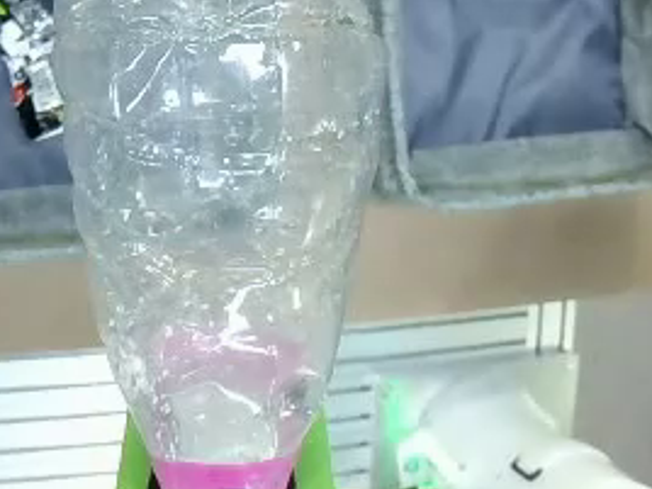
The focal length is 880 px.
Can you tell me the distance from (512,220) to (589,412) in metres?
1.348

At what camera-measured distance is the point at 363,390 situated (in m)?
0.860

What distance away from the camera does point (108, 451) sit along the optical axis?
784mm

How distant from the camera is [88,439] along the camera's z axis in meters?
0.776

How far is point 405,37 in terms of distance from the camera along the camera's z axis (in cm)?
64.2

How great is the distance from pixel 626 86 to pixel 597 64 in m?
0.035

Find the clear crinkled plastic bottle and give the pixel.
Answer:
(220,113)

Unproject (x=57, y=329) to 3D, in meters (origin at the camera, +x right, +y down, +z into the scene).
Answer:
(-0.190, 0.062, 0.607)

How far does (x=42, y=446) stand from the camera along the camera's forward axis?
30.00 inches

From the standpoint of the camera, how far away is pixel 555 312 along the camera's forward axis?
36.18 inches

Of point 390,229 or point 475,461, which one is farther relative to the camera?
point 475,461

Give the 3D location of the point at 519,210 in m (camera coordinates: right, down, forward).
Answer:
(0.160, -0.027, 0.715)

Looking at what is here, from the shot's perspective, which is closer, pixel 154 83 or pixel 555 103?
pixel 154 83

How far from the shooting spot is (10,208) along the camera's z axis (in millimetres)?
574

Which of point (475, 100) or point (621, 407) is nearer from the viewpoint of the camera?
point (475, 100)

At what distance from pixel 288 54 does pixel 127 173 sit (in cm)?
2.4

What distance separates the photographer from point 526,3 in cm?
67.2
